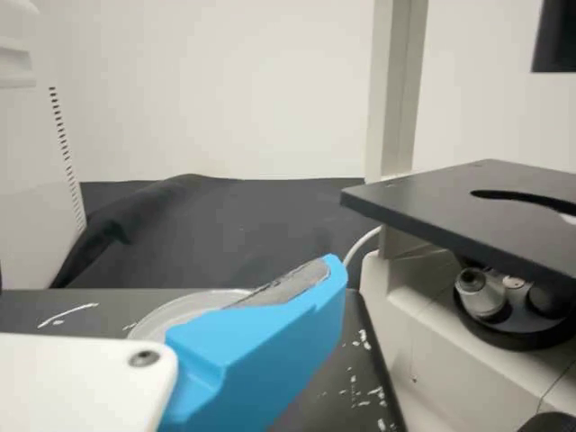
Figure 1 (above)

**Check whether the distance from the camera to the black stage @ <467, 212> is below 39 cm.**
Yes

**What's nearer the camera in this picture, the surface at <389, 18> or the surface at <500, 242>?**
The surface at <500, 242>

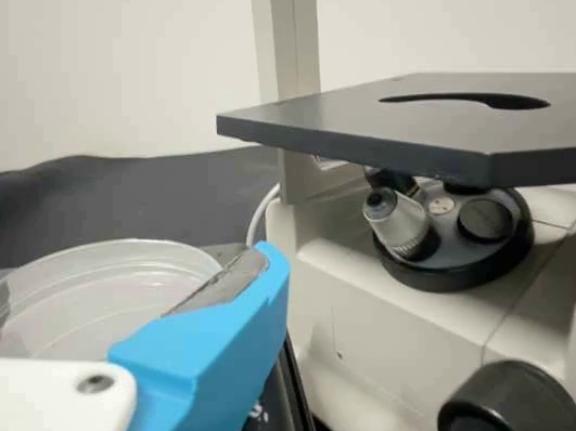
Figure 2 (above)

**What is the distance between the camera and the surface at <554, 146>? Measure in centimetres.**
14.3 cm

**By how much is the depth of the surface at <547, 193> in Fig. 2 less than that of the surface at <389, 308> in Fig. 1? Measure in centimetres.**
6.6 cm

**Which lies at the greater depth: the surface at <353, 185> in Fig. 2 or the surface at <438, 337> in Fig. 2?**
The surface at <353, 185> in Fig. 2

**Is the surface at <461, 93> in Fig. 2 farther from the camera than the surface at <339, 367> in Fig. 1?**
Yes

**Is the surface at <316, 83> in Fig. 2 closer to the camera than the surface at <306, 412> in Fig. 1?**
No

